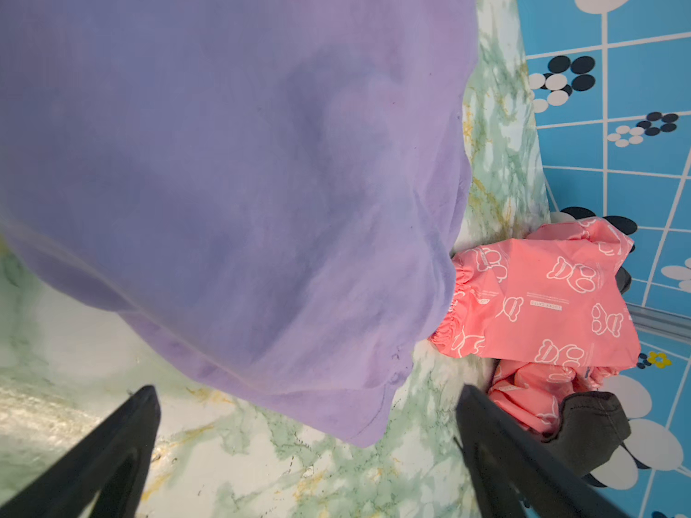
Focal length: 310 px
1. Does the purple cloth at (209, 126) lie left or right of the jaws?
left
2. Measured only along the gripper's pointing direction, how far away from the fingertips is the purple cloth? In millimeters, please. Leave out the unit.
43
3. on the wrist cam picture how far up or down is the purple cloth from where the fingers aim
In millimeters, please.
up 70
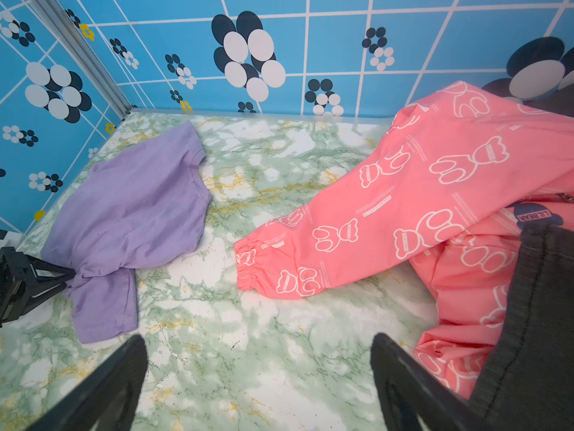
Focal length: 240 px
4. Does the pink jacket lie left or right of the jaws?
right
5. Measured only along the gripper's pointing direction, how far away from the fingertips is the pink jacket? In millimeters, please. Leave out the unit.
200
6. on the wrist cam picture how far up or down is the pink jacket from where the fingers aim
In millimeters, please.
up 20
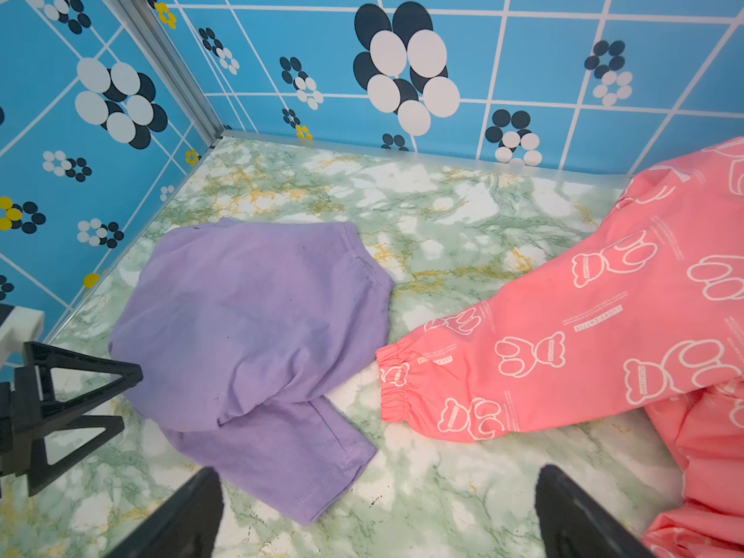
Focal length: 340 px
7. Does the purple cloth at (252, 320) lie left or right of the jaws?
left
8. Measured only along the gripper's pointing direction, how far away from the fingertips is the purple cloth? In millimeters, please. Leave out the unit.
296
